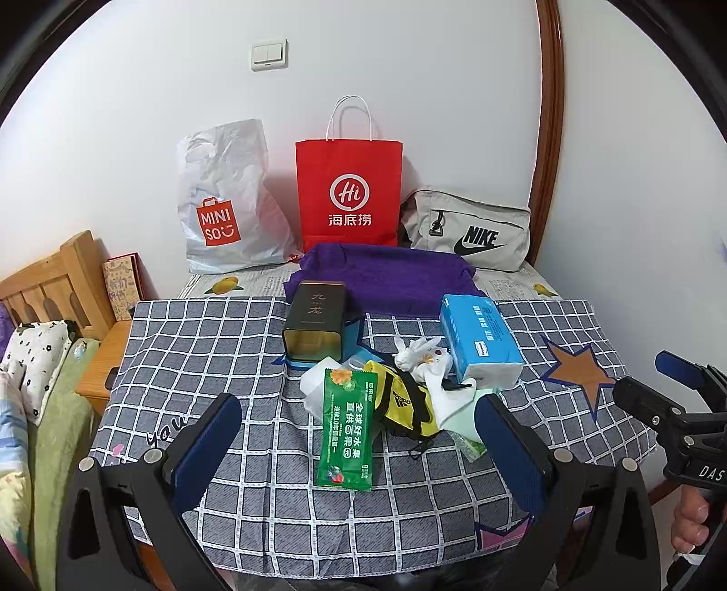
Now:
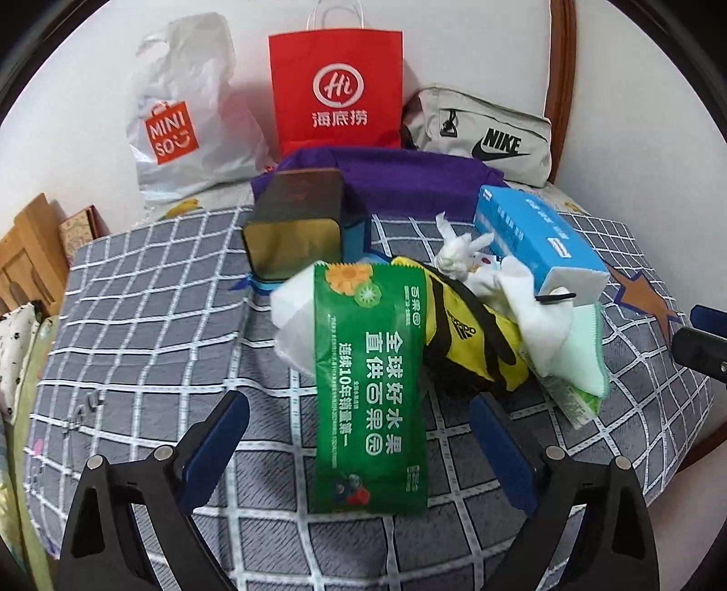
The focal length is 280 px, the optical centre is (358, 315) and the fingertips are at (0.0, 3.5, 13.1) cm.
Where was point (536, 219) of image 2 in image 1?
[475, 324]
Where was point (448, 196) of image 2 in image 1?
[423, 298]
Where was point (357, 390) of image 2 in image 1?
[341, 427]
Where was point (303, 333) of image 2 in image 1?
[318, 400]
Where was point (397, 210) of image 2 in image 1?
[385, 307]
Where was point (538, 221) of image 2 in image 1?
[475, 326]
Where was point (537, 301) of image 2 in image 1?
[444, 390]
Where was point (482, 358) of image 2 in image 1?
[410, 417]
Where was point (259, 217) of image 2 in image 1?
[291, 324]
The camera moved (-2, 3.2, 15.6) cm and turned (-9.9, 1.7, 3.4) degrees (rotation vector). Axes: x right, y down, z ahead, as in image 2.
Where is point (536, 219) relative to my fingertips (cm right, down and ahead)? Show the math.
In image 1: (475, 324)
Lens distortion: too large to triangulate
Estimated depth ≈ 21.9 cm
Right of the camera ≈ 17.3 cm
Down from the camera ≈ -9.4 cm
Offset = (right, down, depth) - fingertips = (17.3, -9.4, 21.9) - (0.0, 3.5, 13.1) = (17.3, -12.9, 8.8) cm
Would closing now pinch that exact spot? no
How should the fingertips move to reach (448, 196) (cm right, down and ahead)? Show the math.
In image 1: (423, 298)
Lens distortion: too large to triangulate
Estimated depth ≈ 29.5 cm
Right of the camera ≈ 10.5 cm
Down from the camera ≈ -14.1 cm
Offset = (right, down, depth) - fingertips = (10.5, -14.1, 29.5) - (0.0, 3.5, 13.1) = (10.5, -17.6, 16.4) cm
Would closing now pinch that exact spot? no
